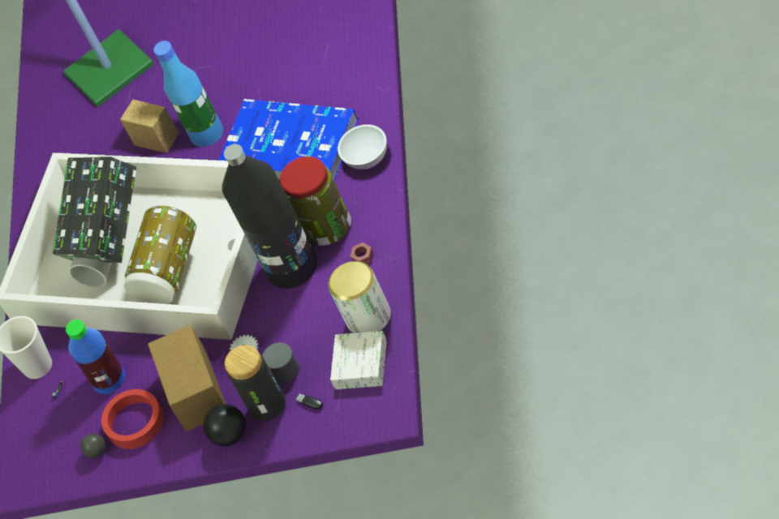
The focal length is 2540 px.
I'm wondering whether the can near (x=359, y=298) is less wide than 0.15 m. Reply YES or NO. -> YES
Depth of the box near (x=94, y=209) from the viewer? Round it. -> about 4.2 m
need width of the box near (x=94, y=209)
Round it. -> about 0.1 m
